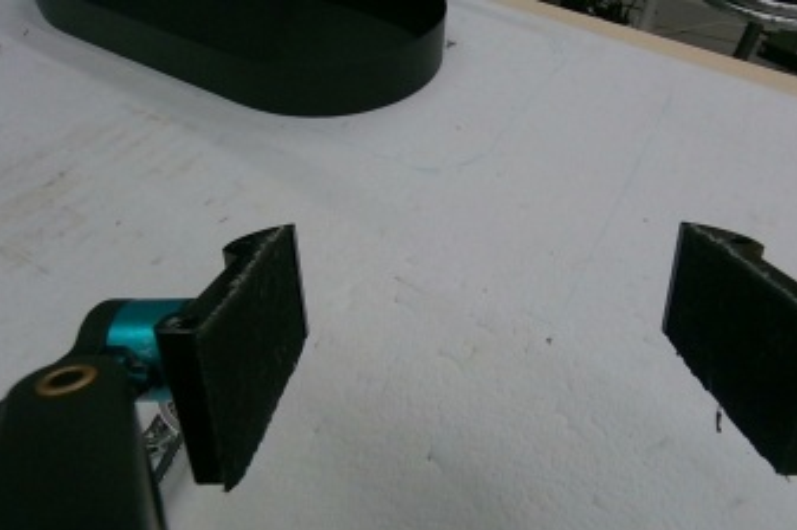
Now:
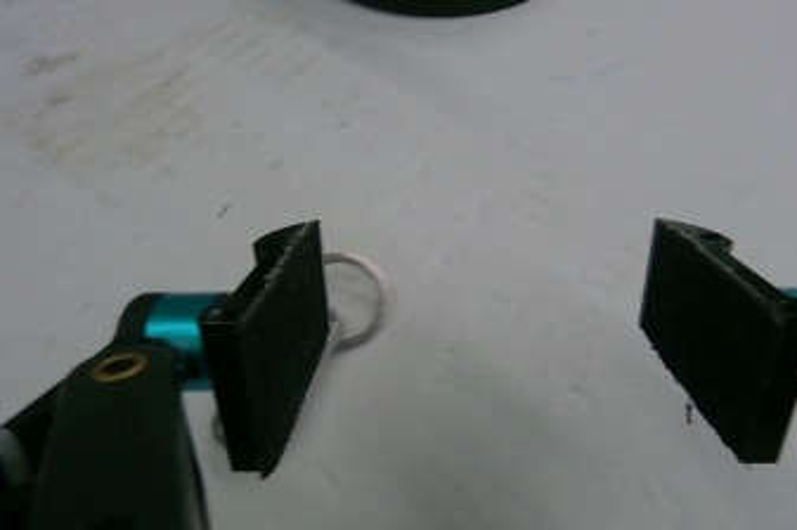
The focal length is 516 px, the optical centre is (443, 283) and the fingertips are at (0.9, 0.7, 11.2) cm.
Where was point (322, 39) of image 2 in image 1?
[209, 138]
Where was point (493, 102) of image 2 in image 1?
[367, 193]
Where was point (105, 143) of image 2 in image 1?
out of view
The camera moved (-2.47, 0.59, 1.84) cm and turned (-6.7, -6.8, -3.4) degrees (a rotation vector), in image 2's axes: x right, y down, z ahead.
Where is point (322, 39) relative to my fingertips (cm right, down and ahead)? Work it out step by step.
Match in image 1: (209, 138)
Lens distortion: small
With the camera's turn undone = (209, 138) rotated by (6.7, 6.8, 3.4) degrees = (282, 67)
Shift in x = 282 - 322 = -40 px
Pixels from centre = 282 - 443 = -161 px
Depth = (focal length × move right - pixels from centre × move ahead) / shift = (516 × (-2.47) - (-161) × 1.84) / (-40) = (-1274.52 - (-296.24)) / (-40) = -978.28 / (-40) = 24.5 cm
Right of the camera = (x - centre x) × depth / focal length = (322 - 443) × 24.5 / 516 = -5.7 cm
Down from the camera = (y - centre y) × depth / focal length = (39 - 283) × 24.5 / 516 = -11.6 cm
Offset = (right, down, depth) - fingertips = (-5.7, -11.6, 24.5) - (0.9, 0.7, 11.2) = (-6.6, -12.3, 13.3) cm
Between the fingers? no
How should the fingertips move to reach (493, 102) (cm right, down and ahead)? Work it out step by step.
Match in image 1: (367, 193)
Lens distortion: small
With the camera's turn undone = (367, 193) rotated by (6.7, 6.8, 3.4) degrees = (435, 128)
Shift in x = 435 - 493 = -58 px
Pixels from centre = 435 - 443 = -8 px
Depth = (focal length × move right - pixels from centre × move ahead) / shift = (516 × (-2.47) - (-8) × 1.84) / (-58) = (-1274.52 - (-14.72)) / (-58) = -1259.8 / (-58) = 21.7 cm
Right of the camera = (x - centre x) × depth / focal length = (493 - 443) × 21.7 / 516 = 2.1 cm
Down from the camera = (y - centre y) × depth / focal length = (102 - 283) × 21.7 / 516 = -7.6 cm
Offset = (right, down, depth) - fingertips = (2.1, -7.6, 21.7) - (0.9, 0.7, 11.2) = (1.2, -8.3, 10.5) cm
Between the fingers? no
